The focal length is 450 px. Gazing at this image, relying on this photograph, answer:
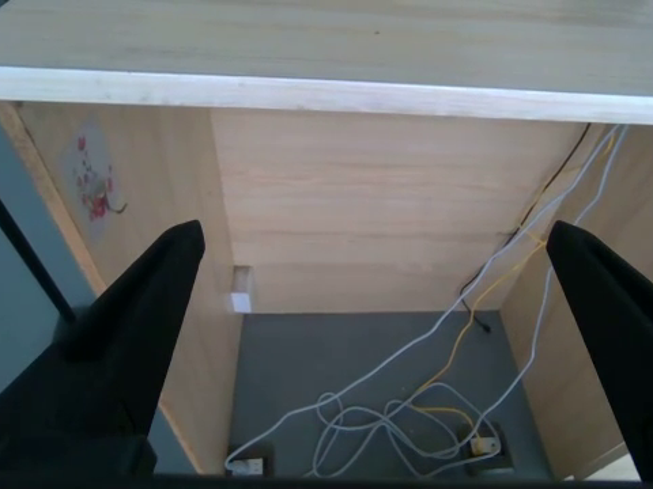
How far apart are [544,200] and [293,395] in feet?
2.473

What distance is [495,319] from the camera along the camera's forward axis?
4.235 feet

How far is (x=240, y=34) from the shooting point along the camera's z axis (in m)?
0.271

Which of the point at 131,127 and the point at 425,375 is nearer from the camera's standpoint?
the point at 131,127

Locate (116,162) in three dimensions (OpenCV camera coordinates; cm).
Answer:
(-18.0, -7.1, 40.5)

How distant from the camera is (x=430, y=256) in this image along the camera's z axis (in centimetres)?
112.8

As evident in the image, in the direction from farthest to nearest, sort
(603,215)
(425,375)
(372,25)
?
(425,375)
(603,215)
(372,25)

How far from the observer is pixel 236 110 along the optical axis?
0.818 metres

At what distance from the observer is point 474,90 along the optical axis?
23.1 cm

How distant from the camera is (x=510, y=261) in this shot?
3.781 ft

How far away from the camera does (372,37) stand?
0.281 metres

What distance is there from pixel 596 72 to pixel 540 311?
3.140 ft

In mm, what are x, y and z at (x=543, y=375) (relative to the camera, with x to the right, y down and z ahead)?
(537, 324, 1093)

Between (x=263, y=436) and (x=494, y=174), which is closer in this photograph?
(x=494, y=174)

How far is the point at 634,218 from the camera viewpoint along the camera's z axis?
0.805m

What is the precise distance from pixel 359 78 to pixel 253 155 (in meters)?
0.681

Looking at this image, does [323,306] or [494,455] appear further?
[323,306]

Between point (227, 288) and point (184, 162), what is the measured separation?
43.5 centimetres

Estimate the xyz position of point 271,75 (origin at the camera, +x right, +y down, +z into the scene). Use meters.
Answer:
(-0.027, -0.084, 0.230)

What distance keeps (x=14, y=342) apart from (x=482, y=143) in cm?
124.1

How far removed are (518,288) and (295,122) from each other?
0.759m

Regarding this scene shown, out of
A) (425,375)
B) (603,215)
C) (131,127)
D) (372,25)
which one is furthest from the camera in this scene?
(425,375)

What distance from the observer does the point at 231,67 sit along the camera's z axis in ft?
0.771
